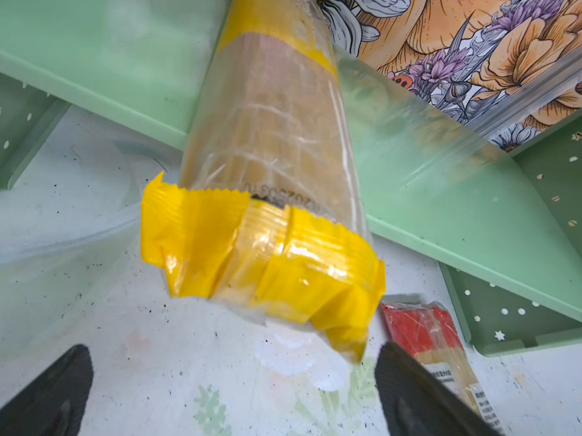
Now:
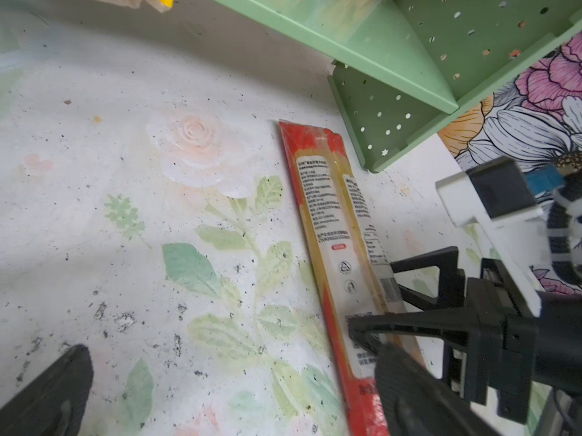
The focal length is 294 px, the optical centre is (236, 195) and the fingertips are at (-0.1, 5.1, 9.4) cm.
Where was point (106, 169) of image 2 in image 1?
[200, 349]
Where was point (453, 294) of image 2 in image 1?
out of view
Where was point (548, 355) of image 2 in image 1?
out of view
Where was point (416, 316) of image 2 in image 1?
out of view
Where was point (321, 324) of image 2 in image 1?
out of view
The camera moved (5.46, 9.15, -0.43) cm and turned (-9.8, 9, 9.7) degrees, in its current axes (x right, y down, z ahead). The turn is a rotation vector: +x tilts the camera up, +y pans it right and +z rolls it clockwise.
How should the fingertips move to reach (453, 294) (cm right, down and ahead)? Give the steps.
In image 1: out of view, so can't triangulate
Estimated depth: about 26.6 cm
Right of the camera: about 19.8 cm
Down from the camera: about 8.4 cm
Offset = (right, down, depth) - fingertips = (19.8, 8.4, 26.6) - (-0.1, 5.1, 9.4) = (19.9, 3.3, 17.2) cm
Would the fingertips close on that exact spot? no
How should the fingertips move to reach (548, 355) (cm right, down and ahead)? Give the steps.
In image 1: out of view, so can't triangulate
Estimated depth: about 18.1 cm
Right of the camera: about 19.3 cm
Down from the camera: about 9.3 cm
Offset = (right, down, depth) - fingertips = (19.3, 9.3, 18.1) - (-0.1, 5.1, 9.4) = (19.4, 4.2, 8.7) cm
Would the fingertips close on that exact spot? no
